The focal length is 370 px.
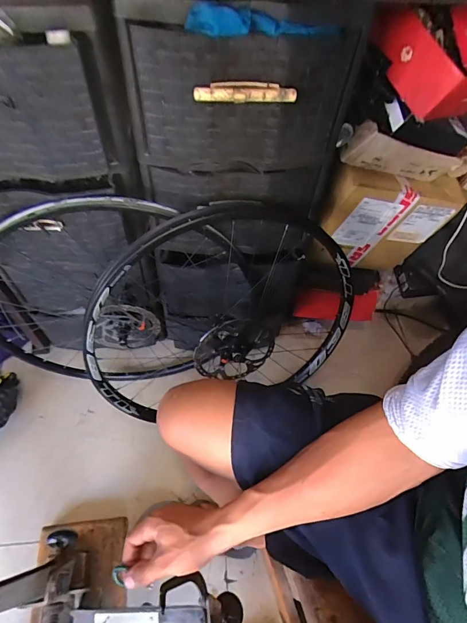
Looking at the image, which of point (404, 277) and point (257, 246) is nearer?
point (257, 246)

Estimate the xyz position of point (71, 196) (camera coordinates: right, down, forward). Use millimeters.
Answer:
(-263, -186, 607)

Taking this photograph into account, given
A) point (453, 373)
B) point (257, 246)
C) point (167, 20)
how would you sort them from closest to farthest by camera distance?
point (453, 373), point (167, 20), point (257, 246)

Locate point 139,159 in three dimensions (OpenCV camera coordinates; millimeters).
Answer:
(-158, -255, 627)

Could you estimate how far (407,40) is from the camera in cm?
58.7

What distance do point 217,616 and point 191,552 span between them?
1.088ft

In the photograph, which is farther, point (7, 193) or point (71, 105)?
point (7, 193)

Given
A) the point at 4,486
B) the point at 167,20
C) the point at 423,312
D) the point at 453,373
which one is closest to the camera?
the point at 453,373

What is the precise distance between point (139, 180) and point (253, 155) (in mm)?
203

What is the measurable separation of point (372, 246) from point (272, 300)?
0.908 ft

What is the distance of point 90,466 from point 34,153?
737 millimetres

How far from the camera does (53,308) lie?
93.0cm

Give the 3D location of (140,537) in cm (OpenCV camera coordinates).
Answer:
(-11.3, 27.5, 45.7)

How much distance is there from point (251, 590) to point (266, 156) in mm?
873

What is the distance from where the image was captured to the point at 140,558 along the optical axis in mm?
462

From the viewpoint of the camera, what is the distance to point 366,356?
3.747ft

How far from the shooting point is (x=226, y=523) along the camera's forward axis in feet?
1.380

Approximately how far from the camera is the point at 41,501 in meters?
0.899

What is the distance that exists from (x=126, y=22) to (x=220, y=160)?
0.219 metres

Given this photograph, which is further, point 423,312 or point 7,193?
point 423,312

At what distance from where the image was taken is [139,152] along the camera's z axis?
2.024ft

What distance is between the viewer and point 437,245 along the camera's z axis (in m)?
0.930

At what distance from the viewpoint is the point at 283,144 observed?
1.981ft
